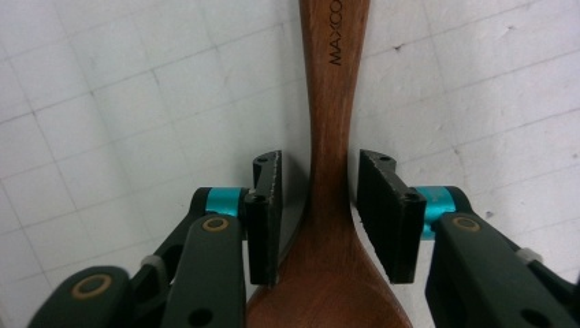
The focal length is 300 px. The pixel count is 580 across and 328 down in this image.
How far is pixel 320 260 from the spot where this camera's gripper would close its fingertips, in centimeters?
2.9

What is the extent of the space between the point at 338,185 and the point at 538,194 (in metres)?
0.080

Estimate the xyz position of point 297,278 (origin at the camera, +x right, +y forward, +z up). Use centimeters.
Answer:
(0.3, 10.0, -3.9)

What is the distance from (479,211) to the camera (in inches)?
4.31

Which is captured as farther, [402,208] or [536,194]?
[536,194]

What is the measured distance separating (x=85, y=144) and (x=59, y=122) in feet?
0.040

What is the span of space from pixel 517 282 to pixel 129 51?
124mm

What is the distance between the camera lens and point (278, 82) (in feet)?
0.342

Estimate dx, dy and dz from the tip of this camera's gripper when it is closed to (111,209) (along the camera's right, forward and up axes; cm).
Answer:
(-7.7, 0.1, -1.1)

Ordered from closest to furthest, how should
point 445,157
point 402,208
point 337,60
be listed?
point 402,208 < point 337,60 < point 445,157

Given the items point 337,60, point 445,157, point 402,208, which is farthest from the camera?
point 445,157

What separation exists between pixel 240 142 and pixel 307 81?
0.108ft

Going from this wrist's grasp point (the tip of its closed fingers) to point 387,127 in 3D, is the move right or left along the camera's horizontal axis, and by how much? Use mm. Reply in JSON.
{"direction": "right", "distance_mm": 26}

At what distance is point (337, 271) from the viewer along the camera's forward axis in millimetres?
99

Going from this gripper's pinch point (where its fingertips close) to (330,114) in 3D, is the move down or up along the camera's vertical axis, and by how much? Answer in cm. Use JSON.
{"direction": "up", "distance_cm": 2.0}

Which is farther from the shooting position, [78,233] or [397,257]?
[78,233]

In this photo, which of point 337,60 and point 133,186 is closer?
point 337,60

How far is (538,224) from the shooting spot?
0.359 ft

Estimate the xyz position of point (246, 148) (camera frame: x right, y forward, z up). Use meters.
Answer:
(-0.016, 0.108, 0.006)

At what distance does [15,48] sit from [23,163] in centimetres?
4.2

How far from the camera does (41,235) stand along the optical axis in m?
0.117

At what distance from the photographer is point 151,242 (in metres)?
0.115

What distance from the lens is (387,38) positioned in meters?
0.101

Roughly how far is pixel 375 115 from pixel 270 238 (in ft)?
0.197

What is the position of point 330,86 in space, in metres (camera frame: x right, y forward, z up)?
(0.012, 0.084, 0.022)

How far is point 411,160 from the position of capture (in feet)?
0.351

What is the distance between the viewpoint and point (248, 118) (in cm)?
10.6
